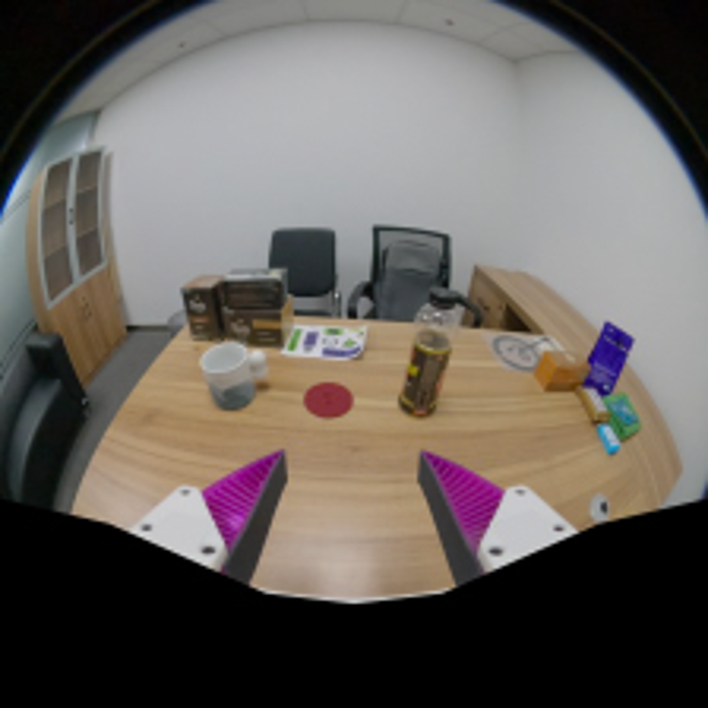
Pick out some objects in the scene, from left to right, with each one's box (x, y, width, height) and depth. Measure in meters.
- black office chair: [168, 310, 18, 28], 1.760 m
- brown box: [180, 275, 44, 66], 0.560 m
- white mug: [199, 341, 70, 70], 0.419 m
- brown box: [221, 297, 73, 51], 0.597 m
- black office chair: [269, 228, 72, 88], 1.473 m
- white printed paper: [281, 326, 86, 34], 0.664 m
- red round coaster: [303, 382, 51, 35], 0.504 m
- black office chair: [348, 224, 104, 98], 1.282 m
- glass bottle: [398, 288, 70, 129], 0.393 m
- wooden cabinet: [461, 266, 73, 66], 1.174 m
- white printed paper: [484, 332, 79, 41], 0.682 m
- orange box: [534, 351, 57, 41], 0.512 m

